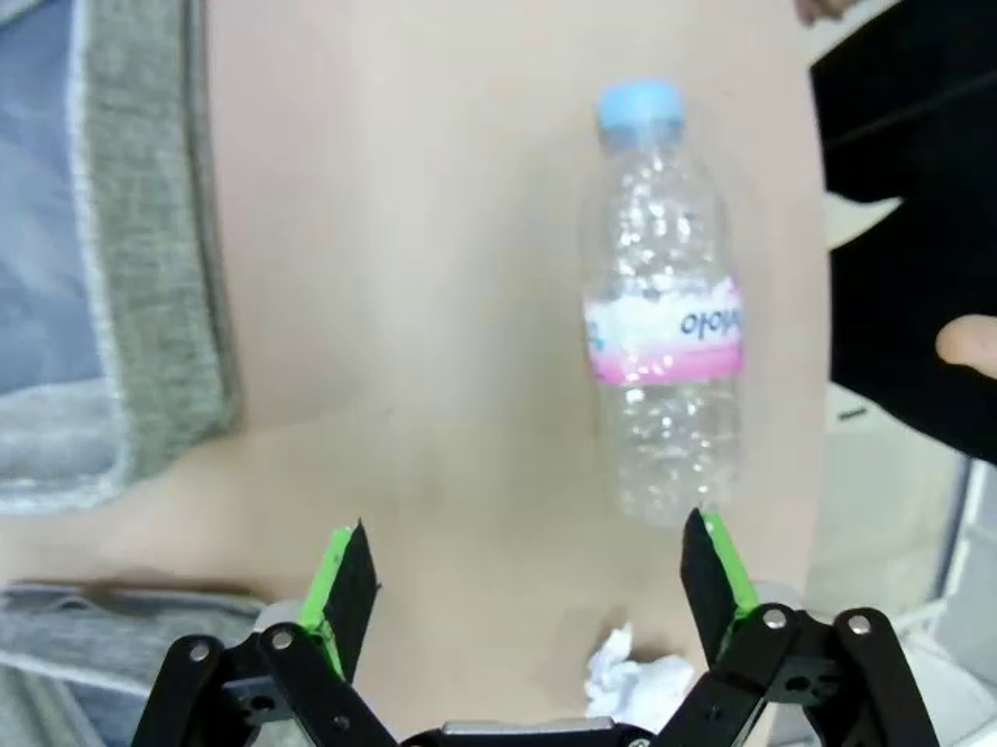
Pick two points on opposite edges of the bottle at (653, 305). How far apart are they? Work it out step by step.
Real size ≈ 5.8 cm
Endpoints: (583, 305), (742, 305)
Apparent size = 742 − 583 = 159 px
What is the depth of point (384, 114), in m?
0.213
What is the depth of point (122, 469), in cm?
15.6
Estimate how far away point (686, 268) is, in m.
0.183
